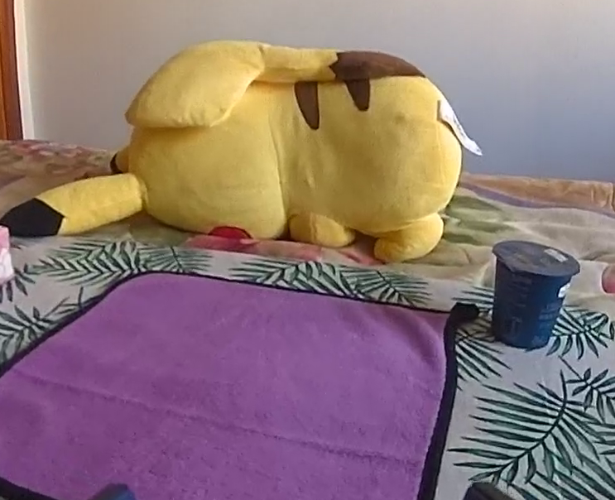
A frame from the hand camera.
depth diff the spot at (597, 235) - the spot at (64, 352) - 12.8 inches
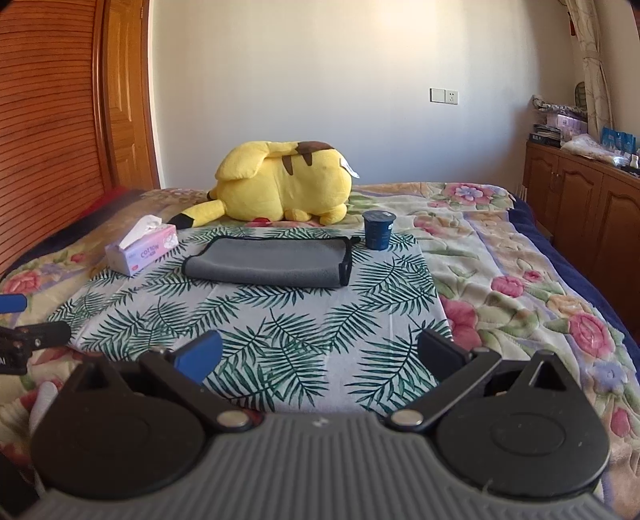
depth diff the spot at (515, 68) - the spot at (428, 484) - 44.8 inches
